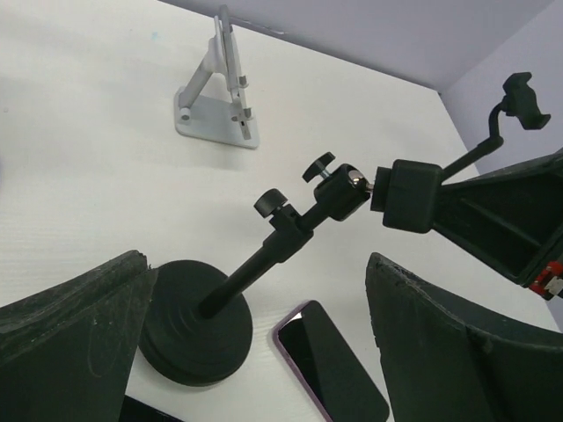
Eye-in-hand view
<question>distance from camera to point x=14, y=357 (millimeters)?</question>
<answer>69 mm</answer>
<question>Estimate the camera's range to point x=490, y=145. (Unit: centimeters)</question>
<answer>53.8 cm</answer>
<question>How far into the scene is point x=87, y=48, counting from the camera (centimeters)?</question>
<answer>43.3 cm</answer>
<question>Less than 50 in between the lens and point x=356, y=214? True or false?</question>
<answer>true</answer>
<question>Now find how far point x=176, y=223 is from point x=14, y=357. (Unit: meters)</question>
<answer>0.322 m</answer>
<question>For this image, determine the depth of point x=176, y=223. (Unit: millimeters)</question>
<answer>385 mm</answer>
